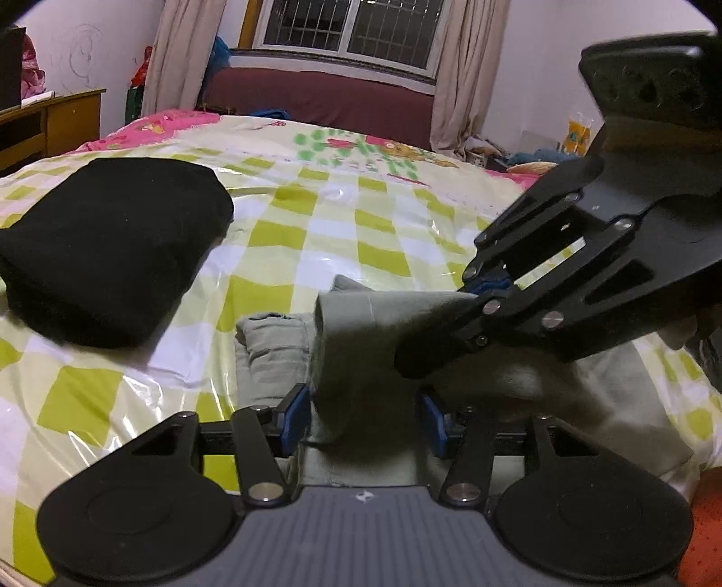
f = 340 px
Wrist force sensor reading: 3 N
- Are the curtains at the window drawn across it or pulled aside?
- They are pulled aside, leaving the window uncovered.
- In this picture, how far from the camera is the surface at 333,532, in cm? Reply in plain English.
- Depth: 4.7 centimeters.
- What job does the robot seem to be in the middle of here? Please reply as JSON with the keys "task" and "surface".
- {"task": "handling or folding a piece of clothing", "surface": "bed"}
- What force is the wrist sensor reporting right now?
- 3 N
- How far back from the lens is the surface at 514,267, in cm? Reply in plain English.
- 14.4 centimeters or so.
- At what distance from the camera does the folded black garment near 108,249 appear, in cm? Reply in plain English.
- Its depth is about 19.0 centimeters.
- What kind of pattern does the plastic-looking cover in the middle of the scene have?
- It has a checked pattern of yellow-green and white squares.
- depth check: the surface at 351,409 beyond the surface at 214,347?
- No
